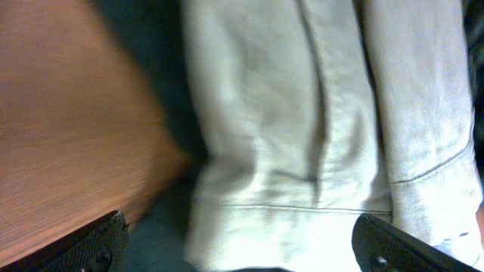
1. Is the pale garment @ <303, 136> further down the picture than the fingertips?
no
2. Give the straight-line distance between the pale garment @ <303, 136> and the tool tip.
11.9 centimetres
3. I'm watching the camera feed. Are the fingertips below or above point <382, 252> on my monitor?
above
